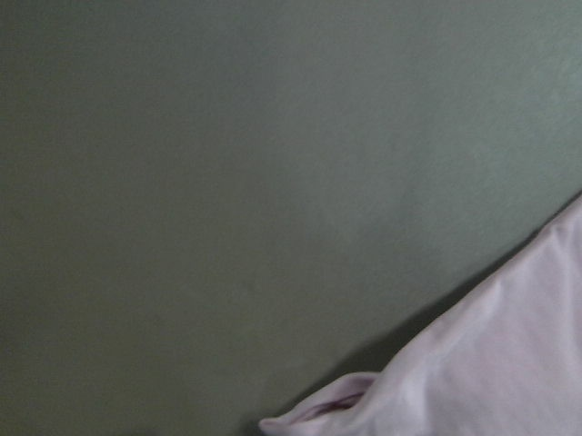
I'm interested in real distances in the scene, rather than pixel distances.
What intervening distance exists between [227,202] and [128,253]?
0.136ft

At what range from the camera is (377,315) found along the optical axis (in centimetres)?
16.3

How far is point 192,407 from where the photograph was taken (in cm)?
15.8

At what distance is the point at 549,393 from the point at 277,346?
109mm

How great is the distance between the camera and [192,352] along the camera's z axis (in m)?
0.158

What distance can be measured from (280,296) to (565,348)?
115 millimetres

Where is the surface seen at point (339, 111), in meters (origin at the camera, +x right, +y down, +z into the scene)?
(0.019, -0.042, 0.164)

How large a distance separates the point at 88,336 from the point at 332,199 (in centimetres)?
10.4

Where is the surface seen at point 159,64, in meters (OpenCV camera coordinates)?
(-0.050, -0.059, 0.159)

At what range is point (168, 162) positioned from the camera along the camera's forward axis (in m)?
0.159

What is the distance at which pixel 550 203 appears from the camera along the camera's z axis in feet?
0.557

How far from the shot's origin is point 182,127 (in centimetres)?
16.0

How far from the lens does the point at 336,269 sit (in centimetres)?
16.3

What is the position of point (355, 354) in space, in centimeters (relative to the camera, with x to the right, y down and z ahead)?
(2.4, 5.2, 16.3)

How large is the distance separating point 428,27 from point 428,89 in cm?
2.5

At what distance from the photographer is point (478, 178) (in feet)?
0.550

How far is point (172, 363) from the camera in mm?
158

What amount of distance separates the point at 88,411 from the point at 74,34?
140 mm
